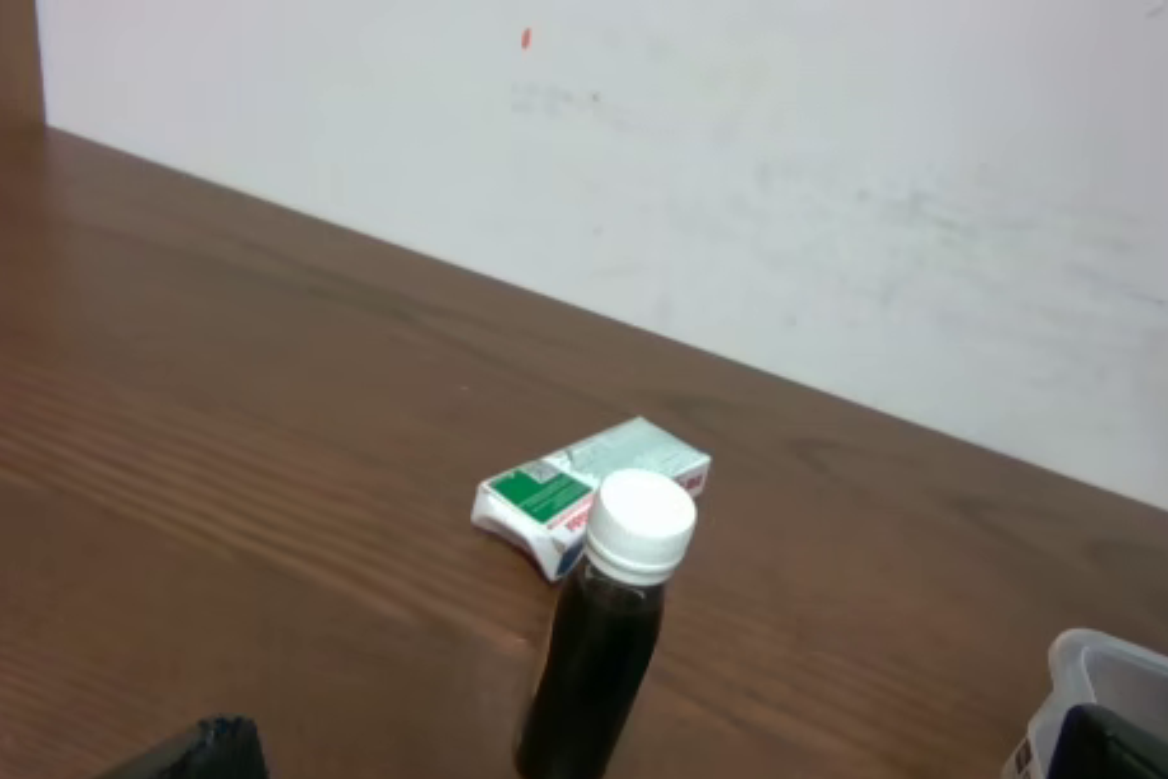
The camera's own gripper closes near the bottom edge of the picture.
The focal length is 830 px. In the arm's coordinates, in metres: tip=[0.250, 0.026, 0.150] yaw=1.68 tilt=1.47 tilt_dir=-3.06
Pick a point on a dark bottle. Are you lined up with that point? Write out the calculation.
Dark bottle: at (642, 518)
Spot straight below the gripper: below the picture
Error right in the picture: about 0.018 m
Error up in the picture: about 0.124 m
Picture right, in the arm's axes = (cos(yaw), sin(yaw)) = (cos(1.68), sin(1.68)) = (-0.109, 0.994)
Picture up, in the arm's axes = (-sin(yaw), cos(yaw)) = (-0.994, -0.109)
Move = error right * picture right + error up * picture up = 0.018 * (-0.109, 0.994) + 0.124 * (-0.994, -0.109) = (-0.125, 0.004) m
Target = tip + move = (0.250, 0.026) + (-0.125, 0.004) = (0.125, 0.030) m
Distance to move = sqrt((-0.125)^2 + 0.004^2) = 0.125 m
Lined up (within 0.02 m)? 0.125 >= 0.02, so no
